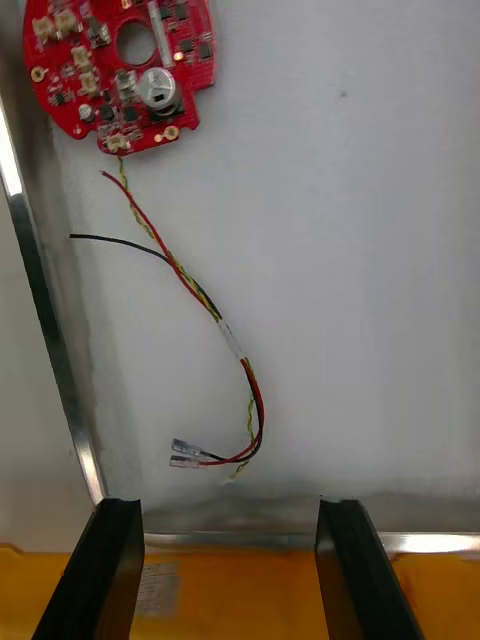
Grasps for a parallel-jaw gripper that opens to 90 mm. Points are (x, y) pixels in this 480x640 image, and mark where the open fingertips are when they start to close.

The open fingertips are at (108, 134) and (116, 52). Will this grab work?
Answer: No

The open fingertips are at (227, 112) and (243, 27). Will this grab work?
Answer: No

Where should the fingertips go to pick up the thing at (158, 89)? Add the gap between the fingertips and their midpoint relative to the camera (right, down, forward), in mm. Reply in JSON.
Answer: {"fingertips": [[131, 122], [196, 69]], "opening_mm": 39, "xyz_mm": [-32, -104, 183]}

